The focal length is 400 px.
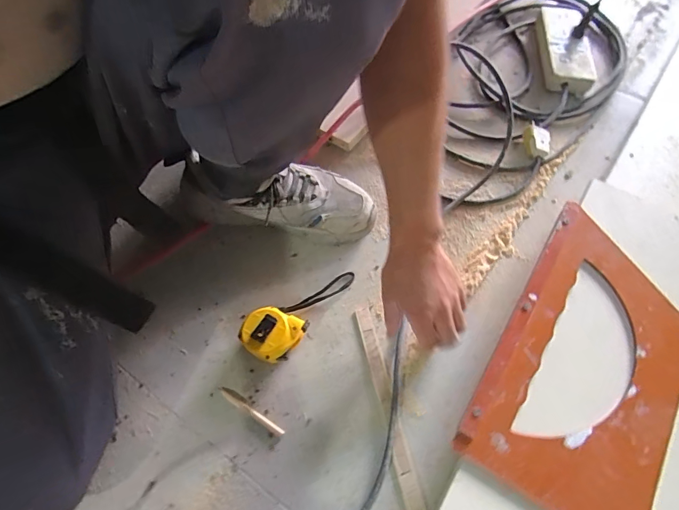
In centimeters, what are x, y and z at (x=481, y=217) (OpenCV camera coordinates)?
(20.6, -5.3, 58.1)

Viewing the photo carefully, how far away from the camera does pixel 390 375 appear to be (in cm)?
47.6

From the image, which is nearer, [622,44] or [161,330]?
[161,330]

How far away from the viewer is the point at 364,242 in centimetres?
56.8

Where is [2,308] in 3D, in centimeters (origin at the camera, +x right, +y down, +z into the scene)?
(-29.0, 4.6, 35.8)

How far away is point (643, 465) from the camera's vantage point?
38.3 cm

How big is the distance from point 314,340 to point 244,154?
0.908 feet

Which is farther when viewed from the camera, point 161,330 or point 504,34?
point 504,34

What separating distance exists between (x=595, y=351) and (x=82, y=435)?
1.758ft

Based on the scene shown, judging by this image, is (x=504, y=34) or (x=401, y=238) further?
(x=504, y=34)

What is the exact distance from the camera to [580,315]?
1.523 feet

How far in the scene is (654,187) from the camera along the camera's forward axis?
1.863ft

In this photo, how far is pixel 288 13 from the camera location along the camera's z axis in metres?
0.180

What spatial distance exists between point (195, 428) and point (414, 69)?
440mm

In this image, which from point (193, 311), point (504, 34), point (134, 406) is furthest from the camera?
point (504, 34)

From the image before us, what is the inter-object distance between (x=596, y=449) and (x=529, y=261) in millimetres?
238

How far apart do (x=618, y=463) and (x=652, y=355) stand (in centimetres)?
13.4

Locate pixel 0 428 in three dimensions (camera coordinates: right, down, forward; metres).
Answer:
(-0.281, 0.144, 0.342)

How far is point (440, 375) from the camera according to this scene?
1.559 feet

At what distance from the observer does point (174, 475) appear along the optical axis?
0.441 meters

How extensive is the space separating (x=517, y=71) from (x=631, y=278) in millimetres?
441

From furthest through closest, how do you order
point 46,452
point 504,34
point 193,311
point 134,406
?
point 504,34, point 193,311, point 134,406, point 46,452

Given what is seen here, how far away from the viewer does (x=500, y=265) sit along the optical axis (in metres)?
0.540
